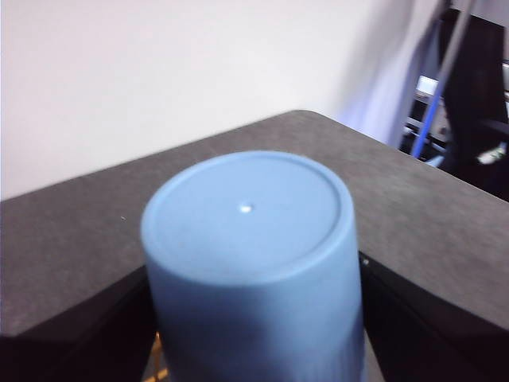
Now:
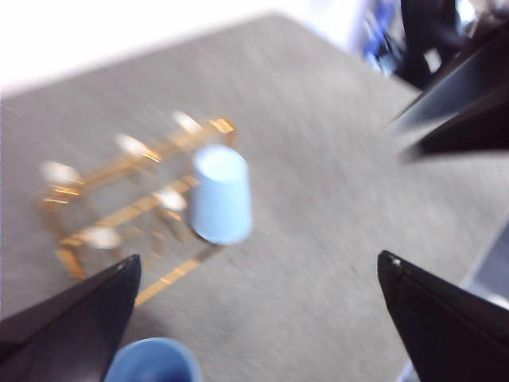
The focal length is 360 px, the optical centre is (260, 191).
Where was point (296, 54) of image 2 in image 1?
[333, 160]
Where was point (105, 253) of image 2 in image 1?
out of view
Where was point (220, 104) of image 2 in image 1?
hidden
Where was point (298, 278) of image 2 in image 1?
out of view
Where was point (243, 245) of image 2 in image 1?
out of view
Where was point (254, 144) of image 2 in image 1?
hidden
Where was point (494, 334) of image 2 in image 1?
on the gripper
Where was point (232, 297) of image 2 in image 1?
out of view
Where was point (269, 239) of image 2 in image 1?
out of view
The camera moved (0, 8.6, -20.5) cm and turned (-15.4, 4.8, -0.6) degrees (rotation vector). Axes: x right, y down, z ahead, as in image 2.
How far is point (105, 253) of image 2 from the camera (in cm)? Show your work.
Same point in image 1: out of view, so can't triangulate
Depth: about 49.5 cm
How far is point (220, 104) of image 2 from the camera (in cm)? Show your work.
Same point in image 1: hidden, so can't triangulate
Depth: about 73.2 cm
